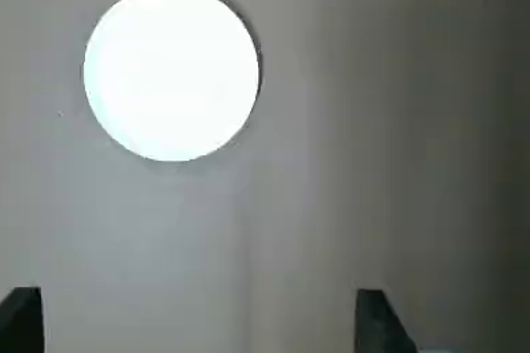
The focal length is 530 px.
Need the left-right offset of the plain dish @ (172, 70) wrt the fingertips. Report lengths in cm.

6.1 left

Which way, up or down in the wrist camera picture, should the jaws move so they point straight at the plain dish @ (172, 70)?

up

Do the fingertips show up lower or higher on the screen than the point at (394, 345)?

higher

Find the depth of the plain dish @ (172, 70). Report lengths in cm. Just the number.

57.5

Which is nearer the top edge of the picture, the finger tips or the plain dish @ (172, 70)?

the plain dish @ (172, 70)

